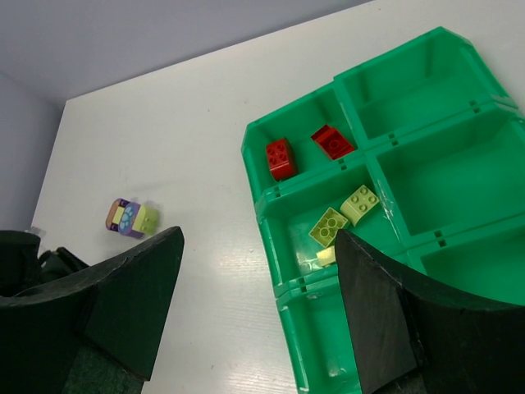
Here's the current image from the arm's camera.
* **lateral correction for the green tray near (435, 129):** right
* **the green tray near (435, 129) forward distance from tips along the tool axis:** 0.200 m
